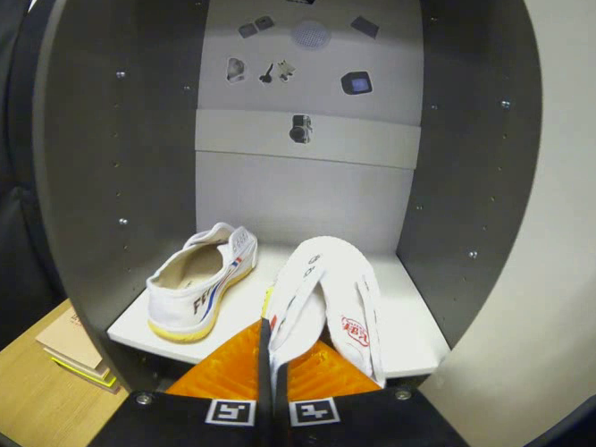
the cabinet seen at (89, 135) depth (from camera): 0.177 m
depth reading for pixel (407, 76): 0.367 m
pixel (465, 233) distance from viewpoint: 0.261 m
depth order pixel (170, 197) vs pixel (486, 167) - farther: pixel (170, 197)
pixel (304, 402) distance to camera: 0.072 m
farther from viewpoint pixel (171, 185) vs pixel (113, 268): pixel (171, 185)
